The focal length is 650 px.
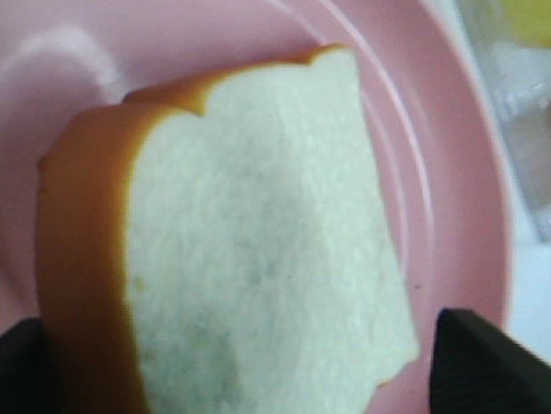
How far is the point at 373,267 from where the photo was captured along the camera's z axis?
18.1 cm

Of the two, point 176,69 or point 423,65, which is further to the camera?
point 423,65

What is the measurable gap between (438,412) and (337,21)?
13.6 cm

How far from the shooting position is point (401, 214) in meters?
0.24

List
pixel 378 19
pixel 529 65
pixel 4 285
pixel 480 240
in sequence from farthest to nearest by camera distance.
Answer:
1. pixel 529 65
2. pixel 480 240
3. pixel 378 19
4. pixel 4 285

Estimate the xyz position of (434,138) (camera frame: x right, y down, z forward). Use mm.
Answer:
(57, -25, 236)

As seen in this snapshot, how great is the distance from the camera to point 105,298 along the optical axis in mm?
102

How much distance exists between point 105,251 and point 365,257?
0.301ft

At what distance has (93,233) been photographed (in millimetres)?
103

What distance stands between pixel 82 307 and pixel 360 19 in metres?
0.15

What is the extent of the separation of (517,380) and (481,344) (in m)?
0.01

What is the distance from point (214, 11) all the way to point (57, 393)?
0.13m

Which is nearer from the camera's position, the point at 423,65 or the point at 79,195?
the point at 79,195

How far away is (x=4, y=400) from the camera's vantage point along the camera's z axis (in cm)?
9.3

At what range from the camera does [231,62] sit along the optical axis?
20.2cm

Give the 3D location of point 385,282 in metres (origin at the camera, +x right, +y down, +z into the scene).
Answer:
(0.031, 0.021, 0.186)

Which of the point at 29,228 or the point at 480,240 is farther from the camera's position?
the point at 480,240

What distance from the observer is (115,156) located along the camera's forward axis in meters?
0.11

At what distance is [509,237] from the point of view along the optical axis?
236 millimetres

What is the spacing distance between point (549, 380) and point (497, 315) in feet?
0.48

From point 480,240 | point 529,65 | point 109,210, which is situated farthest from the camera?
point 529,65

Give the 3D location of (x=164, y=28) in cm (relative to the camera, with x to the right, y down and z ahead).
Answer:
(-3.3, -5.2, 18.9)

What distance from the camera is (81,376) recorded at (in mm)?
105
